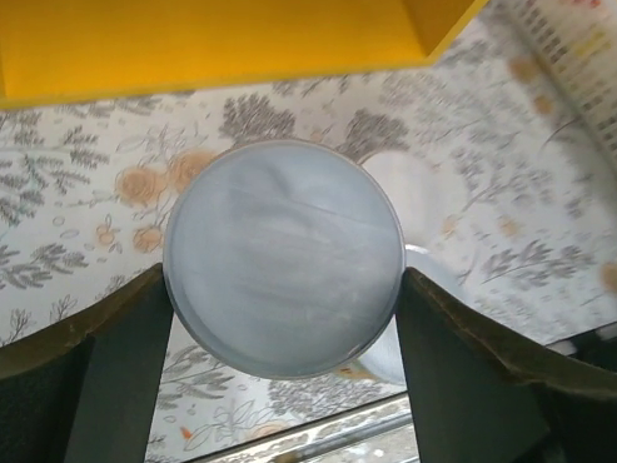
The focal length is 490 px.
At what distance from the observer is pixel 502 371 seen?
0.077 m

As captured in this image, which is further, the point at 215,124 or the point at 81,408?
the point at 215,124

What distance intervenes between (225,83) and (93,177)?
0.119m

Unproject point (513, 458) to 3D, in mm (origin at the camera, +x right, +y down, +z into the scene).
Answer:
(29, 32, 70)

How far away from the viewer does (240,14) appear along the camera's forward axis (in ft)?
1.225

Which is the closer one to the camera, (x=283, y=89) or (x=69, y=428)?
(x=69, y=428)

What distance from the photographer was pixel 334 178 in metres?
0.141

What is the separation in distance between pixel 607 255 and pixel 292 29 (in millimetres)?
328

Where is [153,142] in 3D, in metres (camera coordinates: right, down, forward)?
(-0.110, -0.064, 0.340)

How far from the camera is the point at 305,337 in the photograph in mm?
137

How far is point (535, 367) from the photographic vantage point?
0.078 metres

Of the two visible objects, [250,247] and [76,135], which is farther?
[76,135]

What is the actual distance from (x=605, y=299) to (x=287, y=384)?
0.279 meters

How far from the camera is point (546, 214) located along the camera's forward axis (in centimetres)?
41.7

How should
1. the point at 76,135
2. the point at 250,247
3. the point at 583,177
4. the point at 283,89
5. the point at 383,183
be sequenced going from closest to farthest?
the point at 250,247 → the point at 383,183 → the point at 76,135 → the point at 283,89 → the point at 583,177

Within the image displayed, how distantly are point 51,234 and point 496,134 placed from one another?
1.182 ft

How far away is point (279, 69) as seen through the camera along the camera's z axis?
1.217ft

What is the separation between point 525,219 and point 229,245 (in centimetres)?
34.1

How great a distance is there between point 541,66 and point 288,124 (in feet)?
0.866

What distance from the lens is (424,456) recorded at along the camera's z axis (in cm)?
11.9

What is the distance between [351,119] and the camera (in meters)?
0.390

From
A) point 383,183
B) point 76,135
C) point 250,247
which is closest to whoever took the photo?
point 250,247

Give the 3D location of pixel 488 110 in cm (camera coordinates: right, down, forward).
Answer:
(15.9, -10.7, 43.1)
